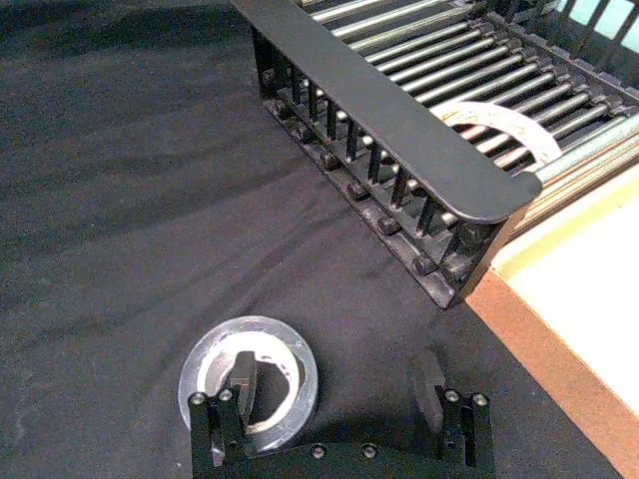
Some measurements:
(1) From where this photo was taken, how far away is pixel <494, 327>? In cm, please. Tell me briefly.
Solution: It's about 19.8 cm away.
(2) does the silver tape at <299, 379> exceed 10 cm in distance from the camera
Yes or no?
Solution: Yes.
(3) Of pixel <540, 402> and pixel <314, 234>, which one is farther from the camera? Tell me briefly.
Solution: Pixel <314, 234> is further.
(4) Give me the depth of pixel <607, 389>. In cm, please. Tell me briefly.
Solution: Maybe 15.3 cm.
(5) Where along the depth axis is pixel <105, 358>, counting from the camera? In cm, please. Tell me briefly.
Solution: Somewhere near 19.5 cm.
(6) Please tell me whether pixel <488, 248> or pixel <238, 298> is farther from the camera. Tell me briefly.
Solution: Farther: pixel <238, 298>
